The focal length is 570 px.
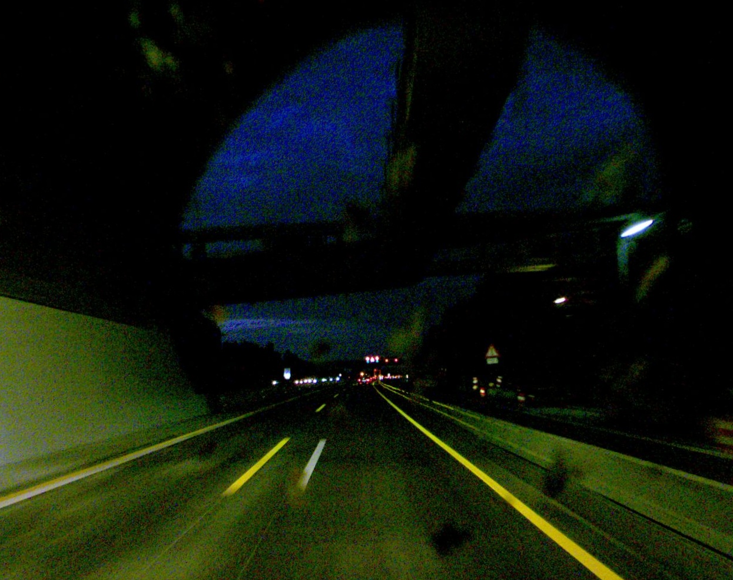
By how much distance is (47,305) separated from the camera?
11.4m

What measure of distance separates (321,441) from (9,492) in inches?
266

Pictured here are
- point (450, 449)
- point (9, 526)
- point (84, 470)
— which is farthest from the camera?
point (450, 449)

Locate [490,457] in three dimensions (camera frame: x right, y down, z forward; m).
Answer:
(2.21, 2.96, 9.98)

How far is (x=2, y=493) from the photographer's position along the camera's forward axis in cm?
716

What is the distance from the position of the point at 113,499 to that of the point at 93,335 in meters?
7.76

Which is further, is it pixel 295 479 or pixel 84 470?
pixel 84 470

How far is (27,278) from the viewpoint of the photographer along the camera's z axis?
10467 millimetres

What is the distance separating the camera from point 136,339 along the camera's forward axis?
16313mm

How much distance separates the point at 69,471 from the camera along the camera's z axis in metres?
8.93

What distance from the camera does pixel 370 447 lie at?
38.3ft

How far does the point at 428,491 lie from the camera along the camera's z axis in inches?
281

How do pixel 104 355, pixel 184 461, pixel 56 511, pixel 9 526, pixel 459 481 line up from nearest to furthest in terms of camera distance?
pixel 9 526, pixel 56 511, pixel 459 481, pixel 184 461, pixel 104 355

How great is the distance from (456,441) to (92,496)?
25.8ft

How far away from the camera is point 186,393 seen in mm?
20974

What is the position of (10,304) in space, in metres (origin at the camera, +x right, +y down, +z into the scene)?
(-6.48, 0.29, 10.20)

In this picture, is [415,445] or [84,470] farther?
[415,445]

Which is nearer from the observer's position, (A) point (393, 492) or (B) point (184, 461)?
(A) point (393, 492)

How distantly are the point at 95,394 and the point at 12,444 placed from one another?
3776 mm

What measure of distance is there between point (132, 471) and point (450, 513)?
5662 millimetres

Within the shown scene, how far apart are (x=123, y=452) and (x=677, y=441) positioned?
11.4 meters

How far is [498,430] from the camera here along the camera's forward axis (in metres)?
11.7

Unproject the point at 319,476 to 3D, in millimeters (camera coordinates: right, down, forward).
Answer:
(-717, 2810, 8372)
